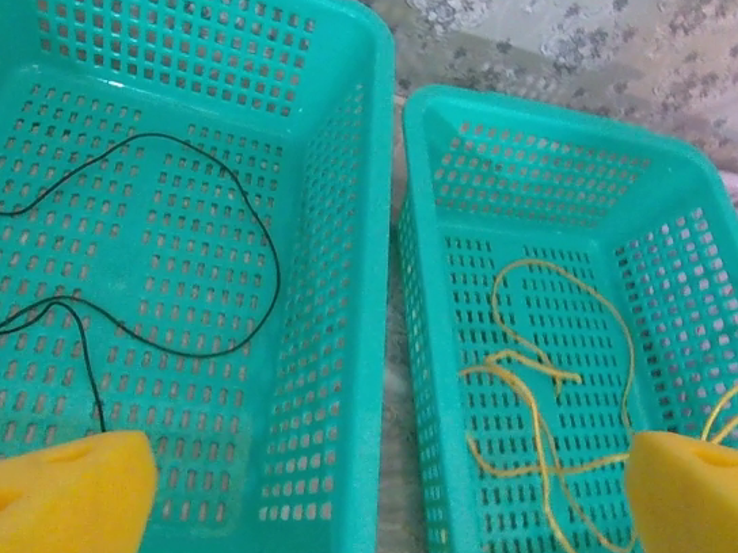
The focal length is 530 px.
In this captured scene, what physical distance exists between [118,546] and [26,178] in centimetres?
30.5

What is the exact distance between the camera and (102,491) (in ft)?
0.267

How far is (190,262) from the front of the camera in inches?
13.12

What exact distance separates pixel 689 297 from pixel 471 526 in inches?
10.75

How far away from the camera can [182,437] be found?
0.292 meters

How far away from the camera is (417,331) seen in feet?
0.989

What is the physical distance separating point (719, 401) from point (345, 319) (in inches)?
9.77

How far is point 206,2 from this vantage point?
324 mm

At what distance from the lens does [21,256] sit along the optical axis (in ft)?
0.992

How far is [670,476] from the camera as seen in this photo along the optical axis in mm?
80

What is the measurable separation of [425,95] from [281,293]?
0.152 meters

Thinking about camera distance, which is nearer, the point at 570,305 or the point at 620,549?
the point at 620,549

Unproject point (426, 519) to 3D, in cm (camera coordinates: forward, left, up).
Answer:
(31.8, -3.4, -14.5)

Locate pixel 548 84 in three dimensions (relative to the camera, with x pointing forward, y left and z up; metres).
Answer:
(0.446, -0.154, 0.164)

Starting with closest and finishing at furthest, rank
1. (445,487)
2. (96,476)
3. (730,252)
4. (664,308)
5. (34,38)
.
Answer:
(96,476)
(445,487)
(34,38)
(730,252)
(664,308)

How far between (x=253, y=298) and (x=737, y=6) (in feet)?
1.323

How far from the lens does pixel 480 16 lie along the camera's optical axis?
39.0 centimetres

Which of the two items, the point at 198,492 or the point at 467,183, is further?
the point at 467,183

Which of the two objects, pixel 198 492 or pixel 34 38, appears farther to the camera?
pixel 34 38

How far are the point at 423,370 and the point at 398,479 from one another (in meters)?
0.076

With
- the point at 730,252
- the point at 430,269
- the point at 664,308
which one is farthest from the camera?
the point at 664,308

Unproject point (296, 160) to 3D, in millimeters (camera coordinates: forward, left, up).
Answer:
(389, 53, 85)

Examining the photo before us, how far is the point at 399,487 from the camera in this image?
324 millimetres
